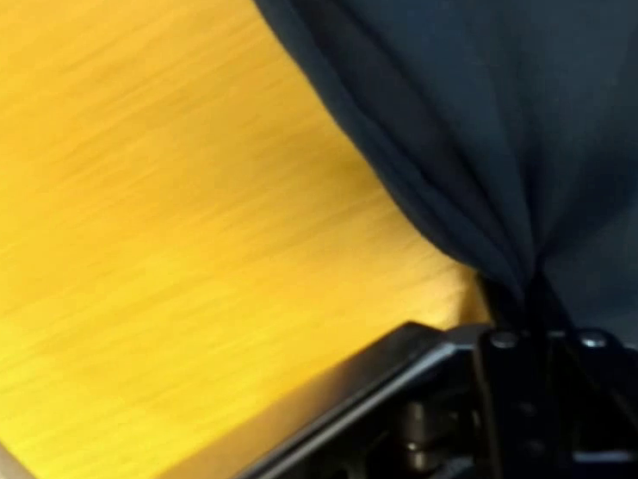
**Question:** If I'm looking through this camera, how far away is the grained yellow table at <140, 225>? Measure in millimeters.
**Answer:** 188 mm

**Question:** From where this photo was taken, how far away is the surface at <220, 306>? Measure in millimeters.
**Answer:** 196 mm

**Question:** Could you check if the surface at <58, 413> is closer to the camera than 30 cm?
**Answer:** yes

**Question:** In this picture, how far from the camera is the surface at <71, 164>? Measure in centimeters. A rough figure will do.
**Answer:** 18 cm

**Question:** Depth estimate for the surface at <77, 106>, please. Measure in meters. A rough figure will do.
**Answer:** 0.18 m

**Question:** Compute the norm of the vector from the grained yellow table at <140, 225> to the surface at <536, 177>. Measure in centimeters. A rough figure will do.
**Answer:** 11 cm

